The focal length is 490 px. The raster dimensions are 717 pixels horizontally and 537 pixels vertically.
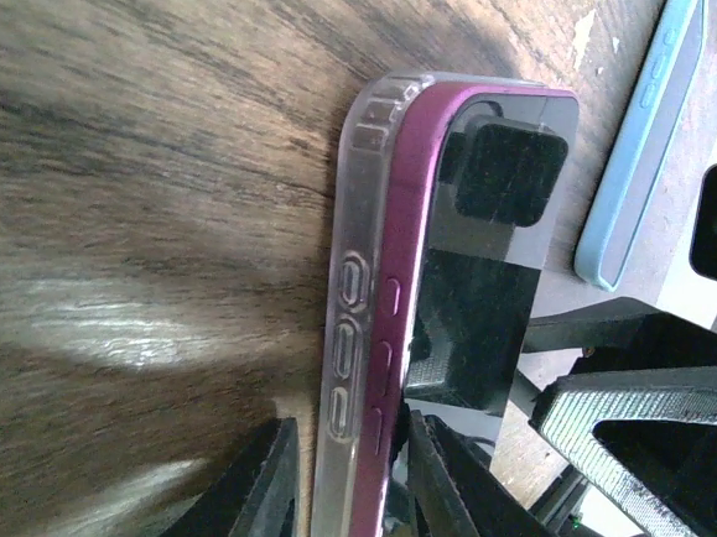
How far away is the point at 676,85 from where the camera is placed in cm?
24.9

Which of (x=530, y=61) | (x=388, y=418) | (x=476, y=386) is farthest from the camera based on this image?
(x=530, y=61)

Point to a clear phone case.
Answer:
[351, 291]

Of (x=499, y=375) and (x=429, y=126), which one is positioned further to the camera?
(x=499, y=375)

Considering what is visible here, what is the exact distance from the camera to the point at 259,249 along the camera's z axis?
78 mm

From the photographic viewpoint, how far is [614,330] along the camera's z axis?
17.7cm

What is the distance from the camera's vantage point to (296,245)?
8.4 centimetres

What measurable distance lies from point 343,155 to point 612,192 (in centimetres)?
18.7

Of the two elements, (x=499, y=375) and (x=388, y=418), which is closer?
(x=388, y=418)

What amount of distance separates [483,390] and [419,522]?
0.128 ft

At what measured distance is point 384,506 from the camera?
0.315ft

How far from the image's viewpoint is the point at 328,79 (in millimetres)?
78

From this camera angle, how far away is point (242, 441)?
87 mm

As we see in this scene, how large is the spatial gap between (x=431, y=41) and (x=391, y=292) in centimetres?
5.2

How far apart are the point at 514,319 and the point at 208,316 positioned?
0.242ft

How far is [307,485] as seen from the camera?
11.1 centimetres

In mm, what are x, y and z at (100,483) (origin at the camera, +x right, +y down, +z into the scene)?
(-36, 30, 67)

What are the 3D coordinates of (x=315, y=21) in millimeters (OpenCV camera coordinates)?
(-7, -37, 73)
